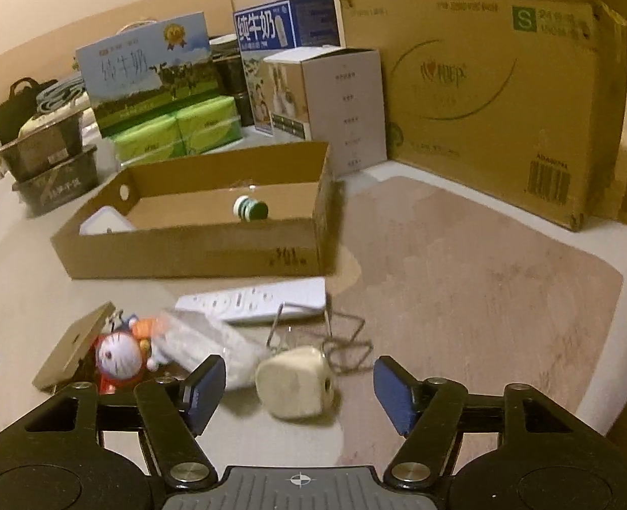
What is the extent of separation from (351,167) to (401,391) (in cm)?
49.5

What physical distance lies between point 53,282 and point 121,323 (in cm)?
22.2

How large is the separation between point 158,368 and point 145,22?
1.70 m

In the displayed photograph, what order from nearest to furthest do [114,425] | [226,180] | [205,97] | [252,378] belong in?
[114,425] → [252,378] → [226,180] → [205,97]

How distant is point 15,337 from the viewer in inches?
13.64

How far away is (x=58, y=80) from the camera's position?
1303 mm

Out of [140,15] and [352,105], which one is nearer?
[352,105]

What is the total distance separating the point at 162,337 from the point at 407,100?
0.45 meters

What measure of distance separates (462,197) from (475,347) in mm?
252

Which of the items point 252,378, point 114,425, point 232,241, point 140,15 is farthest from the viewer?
point 140,15

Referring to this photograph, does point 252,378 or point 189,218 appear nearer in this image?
point 252,378

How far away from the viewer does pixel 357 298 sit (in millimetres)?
344

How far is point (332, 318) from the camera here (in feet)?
1.07

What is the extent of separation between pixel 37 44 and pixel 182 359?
1.82m

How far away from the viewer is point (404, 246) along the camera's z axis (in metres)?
0.40

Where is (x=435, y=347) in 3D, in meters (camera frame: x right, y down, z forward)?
(0.098, 0.073, 0.286)

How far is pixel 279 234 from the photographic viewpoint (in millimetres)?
349

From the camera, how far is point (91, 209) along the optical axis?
0.47 metres

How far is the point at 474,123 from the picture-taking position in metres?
0.43

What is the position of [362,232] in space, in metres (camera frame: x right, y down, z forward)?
(0.056, -0.026, 0.430)

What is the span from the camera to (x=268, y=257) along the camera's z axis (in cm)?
36.7

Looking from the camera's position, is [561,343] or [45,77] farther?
[45,77]

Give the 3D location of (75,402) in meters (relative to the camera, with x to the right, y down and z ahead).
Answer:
(-0.057, 0.035, 0.072)
